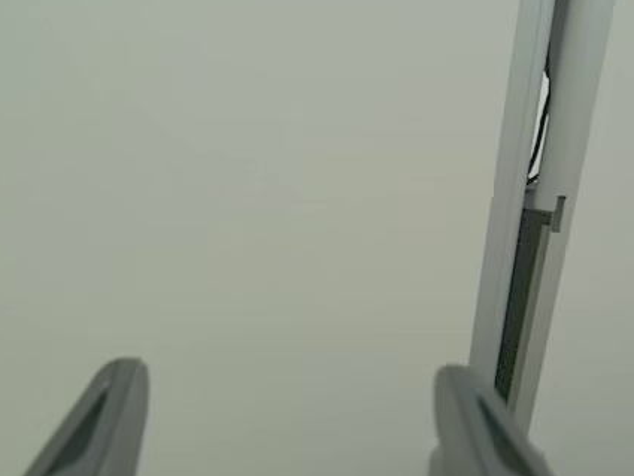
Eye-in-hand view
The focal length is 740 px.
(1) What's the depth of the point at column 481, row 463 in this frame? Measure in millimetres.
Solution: 85
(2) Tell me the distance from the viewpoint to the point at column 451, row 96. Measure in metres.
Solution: 0.664
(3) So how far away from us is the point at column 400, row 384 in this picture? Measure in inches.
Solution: 28.5
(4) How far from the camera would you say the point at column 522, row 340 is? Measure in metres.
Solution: 0.721
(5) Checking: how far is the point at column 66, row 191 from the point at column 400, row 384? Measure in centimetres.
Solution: 36.7
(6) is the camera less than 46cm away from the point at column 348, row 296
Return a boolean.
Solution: False
